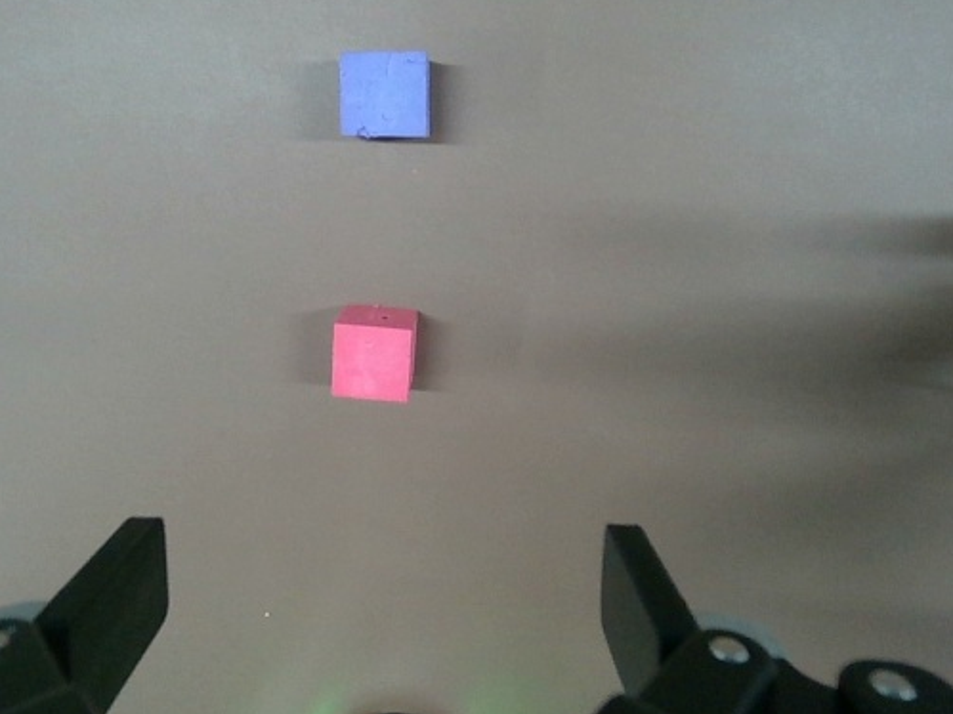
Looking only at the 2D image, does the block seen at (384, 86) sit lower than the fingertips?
no
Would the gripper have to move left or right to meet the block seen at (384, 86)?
left
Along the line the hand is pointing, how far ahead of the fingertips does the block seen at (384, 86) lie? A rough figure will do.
15 inches
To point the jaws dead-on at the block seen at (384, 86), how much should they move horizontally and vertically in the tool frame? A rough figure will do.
left: 1 inch, up: 7 inches
